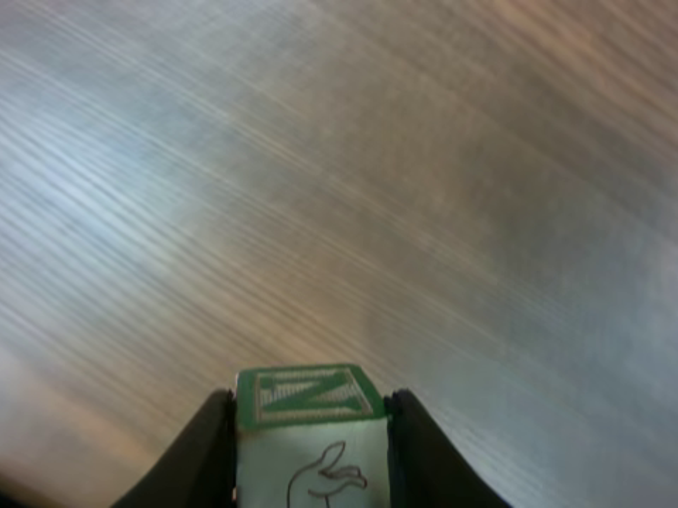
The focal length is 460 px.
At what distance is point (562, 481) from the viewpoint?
0.698ft

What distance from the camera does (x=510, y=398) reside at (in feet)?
0.646

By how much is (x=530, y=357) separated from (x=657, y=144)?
0.291 feet

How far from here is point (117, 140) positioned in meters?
0.168

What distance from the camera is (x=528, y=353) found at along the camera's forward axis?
18.6cm

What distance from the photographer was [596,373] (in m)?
0.187

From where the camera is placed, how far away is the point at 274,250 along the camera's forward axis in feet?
0.588

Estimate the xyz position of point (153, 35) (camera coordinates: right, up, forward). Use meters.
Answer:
(-0.063, 0.074, 0.151)

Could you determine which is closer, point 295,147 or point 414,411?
point 414,411

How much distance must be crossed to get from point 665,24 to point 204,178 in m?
0.154

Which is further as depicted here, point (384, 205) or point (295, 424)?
point (384, 205)

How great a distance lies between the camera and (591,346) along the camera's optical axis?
0.182m

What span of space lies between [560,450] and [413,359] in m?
0.080

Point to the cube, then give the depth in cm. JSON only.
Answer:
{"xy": [312, 459], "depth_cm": 8.0}

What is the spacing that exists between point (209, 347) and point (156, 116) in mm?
101

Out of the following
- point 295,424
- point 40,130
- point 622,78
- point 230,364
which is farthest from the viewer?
point 230,364

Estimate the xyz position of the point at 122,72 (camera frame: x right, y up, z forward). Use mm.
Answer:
(-76, 64, 157)

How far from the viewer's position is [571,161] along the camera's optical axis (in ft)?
0.506
